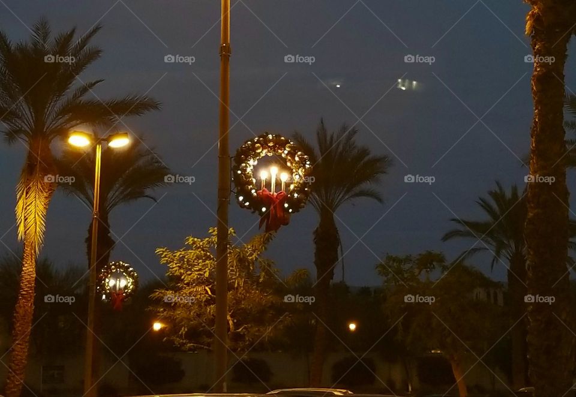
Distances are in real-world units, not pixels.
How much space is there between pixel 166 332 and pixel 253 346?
2.76 meters

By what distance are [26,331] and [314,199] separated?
415 inches

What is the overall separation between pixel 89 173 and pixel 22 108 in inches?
261

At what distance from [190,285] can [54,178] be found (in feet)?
17.7

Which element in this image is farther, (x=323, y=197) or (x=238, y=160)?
(x=323, y=197)

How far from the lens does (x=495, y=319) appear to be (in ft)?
107

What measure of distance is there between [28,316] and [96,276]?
2513 mm

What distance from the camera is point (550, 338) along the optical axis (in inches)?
411

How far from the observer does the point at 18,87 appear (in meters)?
20.7

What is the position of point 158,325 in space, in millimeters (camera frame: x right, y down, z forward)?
(-3463, 3383, 20734)

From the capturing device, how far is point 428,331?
1199 inches

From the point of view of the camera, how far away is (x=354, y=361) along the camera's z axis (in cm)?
3700

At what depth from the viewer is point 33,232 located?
21375 millimetres

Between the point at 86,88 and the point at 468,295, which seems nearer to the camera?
the point at 86,88

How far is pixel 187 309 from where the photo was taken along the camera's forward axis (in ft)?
62.0

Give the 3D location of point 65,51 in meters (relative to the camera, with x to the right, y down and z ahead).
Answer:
(-6.13, -4.04, 21.44)

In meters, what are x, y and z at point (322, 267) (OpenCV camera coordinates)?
(1.25, 2.52, 28.25)

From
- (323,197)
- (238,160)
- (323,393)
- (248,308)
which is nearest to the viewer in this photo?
(323,393)

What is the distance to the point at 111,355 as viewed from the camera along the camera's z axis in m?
37.4

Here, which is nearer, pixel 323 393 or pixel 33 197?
pixel 323 393

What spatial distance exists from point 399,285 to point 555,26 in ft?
69.5

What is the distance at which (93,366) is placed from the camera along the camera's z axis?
26781mm

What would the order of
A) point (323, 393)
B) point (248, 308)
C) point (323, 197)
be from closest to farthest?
point (323, 393)
point (248, 308)
point (323, 197)
